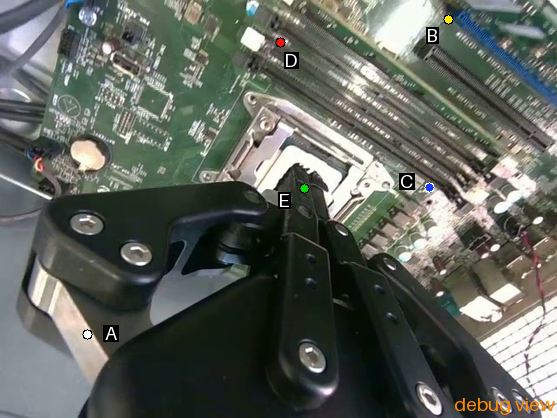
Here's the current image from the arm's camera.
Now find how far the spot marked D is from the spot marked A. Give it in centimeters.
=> Roughly 14.8 cm.
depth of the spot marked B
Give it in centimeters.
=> Roughly 16.0 cm.
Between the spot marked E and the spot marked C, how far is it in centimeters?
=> Roughly 10.6 cm.
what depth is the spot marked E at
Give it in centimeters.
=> Roughly 14.2 cm.
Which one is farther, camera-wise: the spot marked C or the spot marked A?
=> The spot marked C.
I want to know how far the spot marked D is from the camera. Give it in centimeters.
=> Roughly 16.4 cm.
